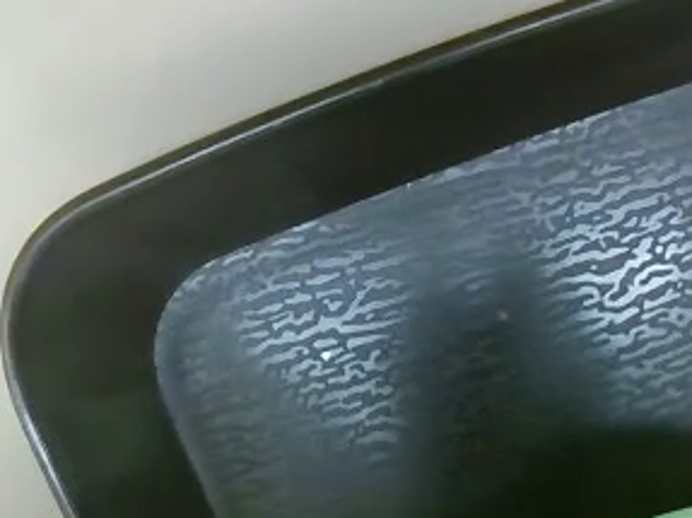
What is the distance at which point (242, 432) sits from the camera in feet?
0.538

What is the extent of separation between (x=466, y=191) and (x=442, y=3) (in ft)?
0.116

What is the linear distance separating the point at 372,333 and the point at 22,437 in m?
0.073

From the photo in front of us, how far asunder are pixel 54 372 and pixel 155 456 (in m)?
0.026

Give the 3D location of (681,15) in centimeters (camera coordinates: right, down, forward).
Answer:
(6.4, -4.9, 15.7)

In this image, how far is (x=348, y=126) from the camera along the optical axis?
15.8cm

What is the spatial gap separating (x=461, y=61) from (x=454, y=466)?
0.253 ft

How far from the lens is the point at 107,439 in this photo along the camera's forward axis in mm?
165

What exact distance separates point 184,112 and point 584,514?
0.111 meters

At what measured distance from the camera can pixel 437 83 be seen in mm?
157

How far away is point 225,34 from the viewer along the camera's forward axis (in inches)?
6.19

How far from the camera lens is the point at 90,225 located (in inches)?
6.27

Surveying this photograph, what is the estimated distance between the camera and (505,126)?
0.519ft

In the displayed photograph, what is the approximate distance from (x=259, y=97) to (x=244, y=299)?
37mm

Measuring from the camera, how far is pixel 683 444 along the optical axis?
166mm

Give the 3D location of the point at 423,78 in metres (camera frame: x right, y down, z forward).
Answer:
(0.014, -0.033, 0.157)

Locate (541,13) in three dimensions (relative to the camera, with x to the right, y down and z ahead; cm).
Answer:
(3.6, -4.7, 15.7)

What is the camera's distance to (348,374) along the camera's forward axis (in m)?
0.162
